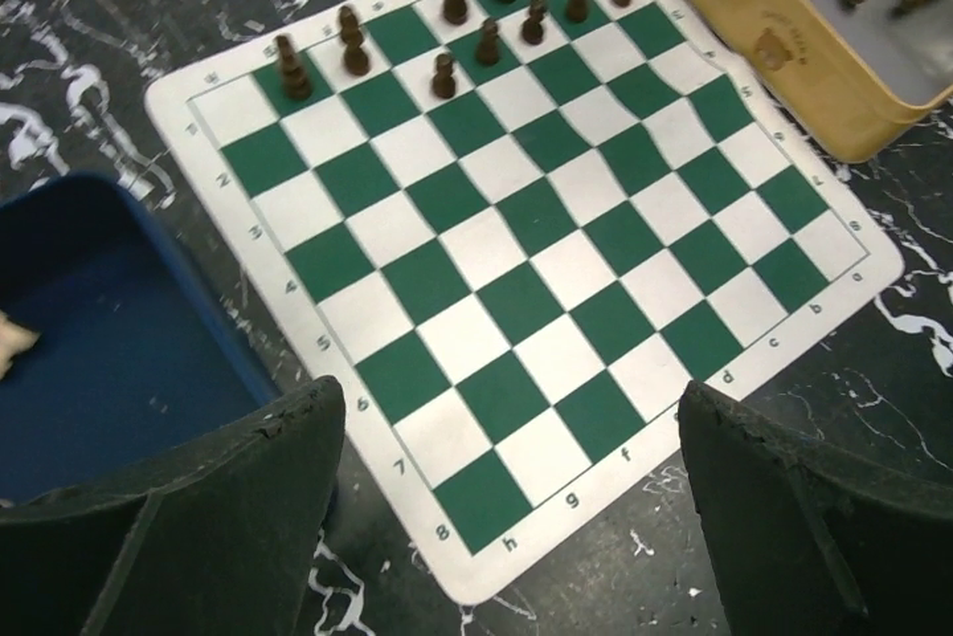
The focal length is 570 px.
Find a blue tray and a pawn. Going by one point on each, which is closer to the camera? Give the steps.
Blue tray: pixel (142, 374), depth ≈ 27.6 cm
Pawn: pixel (445, 65), depth ≈ 32.2 cm
Depths: 27.6 < 32.2
Closer to the camera: blue tray
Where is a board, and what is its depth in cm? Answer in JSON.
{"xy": [551, 244], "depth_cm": 32.6}
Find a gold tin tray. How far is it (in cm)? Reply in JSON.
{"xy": [862, 65], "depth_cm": 32.6}
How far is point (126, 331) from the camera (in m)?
0.280
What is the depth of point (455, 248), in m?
0.317
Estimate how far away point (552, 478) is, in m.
0.289
